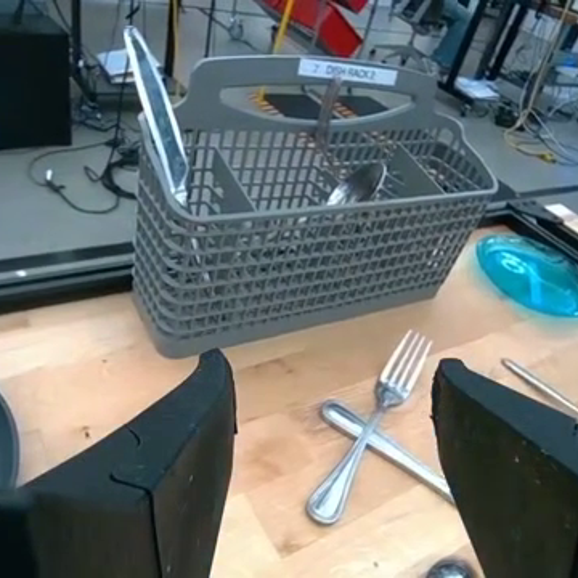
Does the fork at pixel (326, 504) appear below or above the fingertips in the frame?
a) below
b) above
a
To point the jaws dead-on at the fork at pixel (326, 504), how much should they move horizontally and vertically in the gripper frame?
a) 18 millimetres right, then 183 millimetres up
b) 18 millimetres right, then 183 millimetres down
b
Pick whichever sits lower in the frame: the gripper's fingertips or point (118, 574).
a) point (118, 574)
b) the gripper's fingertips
a
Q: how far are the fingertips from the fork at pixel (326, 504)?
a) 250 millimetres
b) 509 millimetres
a
